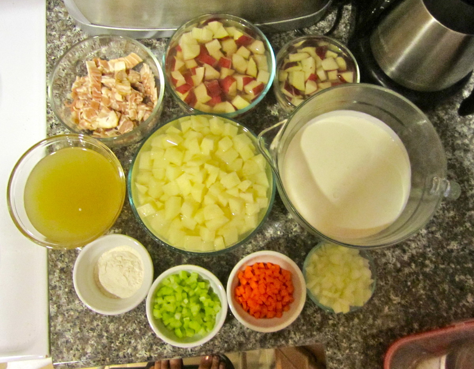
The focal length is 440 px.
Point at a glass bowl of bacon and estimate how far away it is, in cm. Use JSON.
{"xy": [107, 89], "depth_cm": 55.8}
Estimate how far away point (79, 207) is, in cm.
52.7
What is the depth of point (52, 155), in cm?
54.7
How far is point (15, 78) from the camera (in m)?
0.602
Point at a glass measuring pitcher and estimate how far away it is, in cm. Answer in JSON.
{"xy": [405, 131], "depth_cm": 49.7}
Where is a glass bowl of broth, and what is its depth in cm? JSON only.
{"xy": [66, 191], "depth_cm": 53.1}
